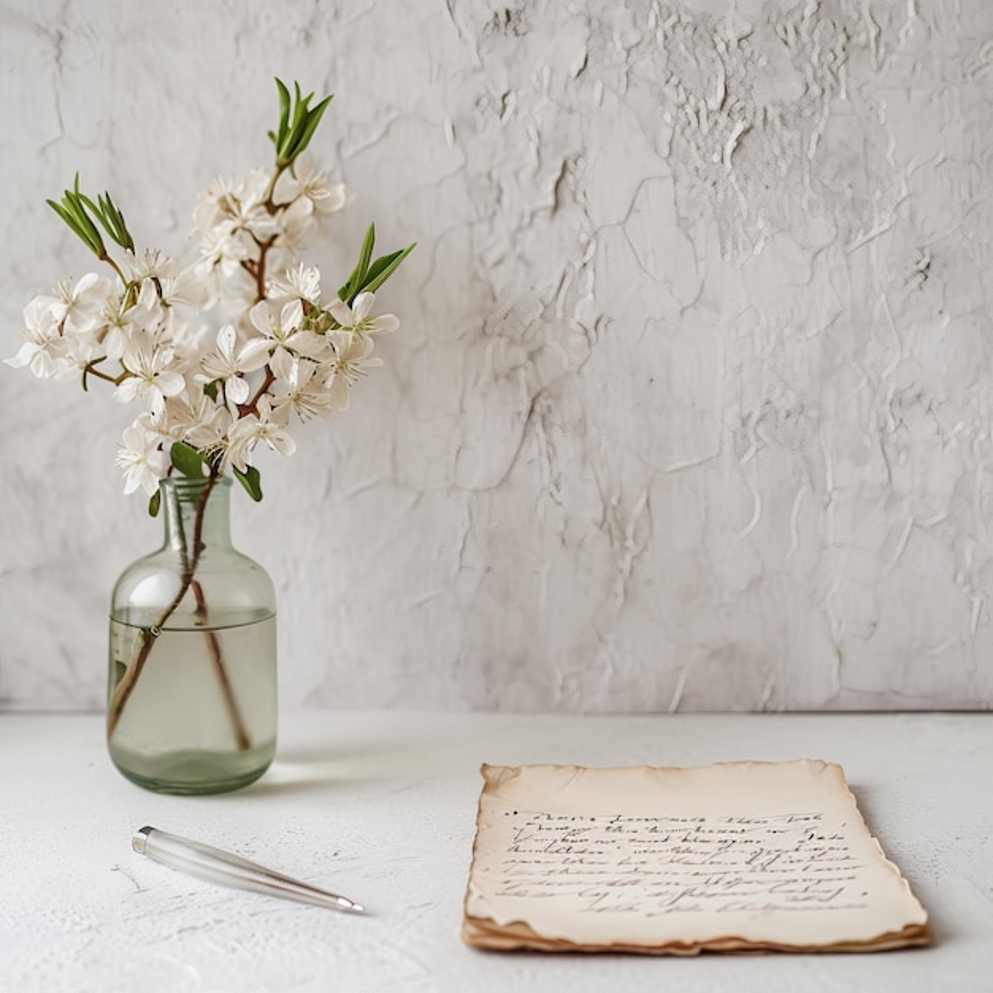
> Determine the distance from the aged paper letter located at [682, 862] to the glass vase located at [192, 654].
Around 0.270 meters.
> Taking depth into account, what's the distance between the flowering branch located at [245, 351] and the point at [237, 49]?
Around 0.198 meters.
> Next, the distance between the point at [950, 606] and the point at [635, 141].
Around 0.317 meters.
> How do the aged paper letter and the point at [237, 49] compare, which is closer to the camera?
The aged paper letter.
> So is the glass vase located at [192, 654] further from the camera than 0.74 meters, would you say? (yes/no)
Yes.
